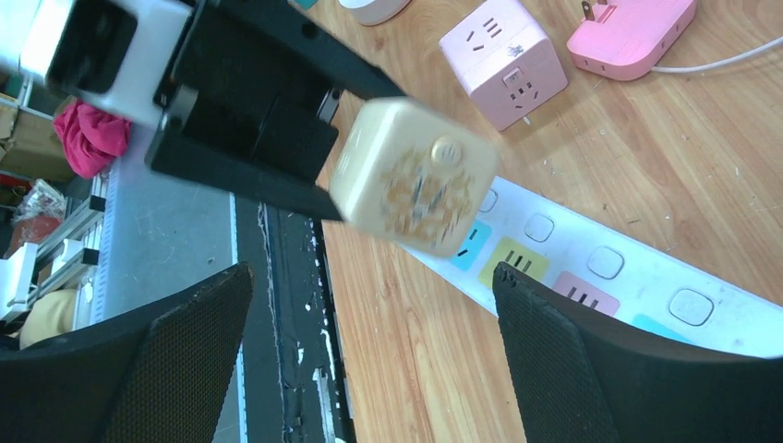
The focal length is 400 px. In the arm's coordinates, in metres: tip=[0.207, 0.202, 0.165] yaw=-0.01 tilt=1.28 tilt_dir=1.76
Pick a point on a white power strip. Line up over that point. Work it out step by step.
White power strip: at (599, 268)
Spot straight below the gripper: (501, 313)
Offset right in the picture ≈ 0.067 m
Offset up in the picture ≈ 0.017 m
Picture right, in the arm's axes = (cos(yaw), sin(yaw)) = (cos(-0.01), sin(-0.01)) = (1.000, -0.010)
Picture up, in the arm's axes = (-sin(yaw), cos(yaw)) = (0.010, 1.000)
Move = offset right × picture right + offset up × picture up = 0.067 × (1.000, -0.010) + 0.017 × (0.010, 1.000) = (0.067, 0.016) m
Target = tip + move = (0.207, 0.202) + (0.067, 0.016) = (0.274, 0.218) m
Length of the move = √(0.067² + 0.016²) = 0.069 m
Already lined up (within 0.02 m)? 0.069 ≥ 0.02, so no
